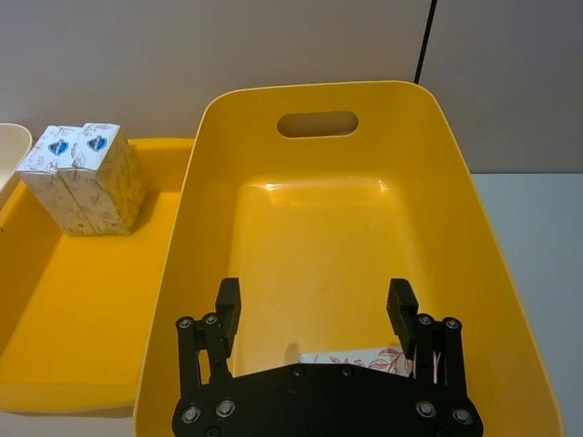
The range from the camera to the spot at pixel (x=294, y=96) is 332 mm.
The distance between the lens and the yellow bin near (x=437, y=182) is 301 mm.
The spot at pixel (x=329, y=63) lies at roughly 315 mm from the camera.
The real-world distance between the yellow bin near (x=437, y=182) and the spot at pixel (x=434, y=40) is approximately 117 mm.
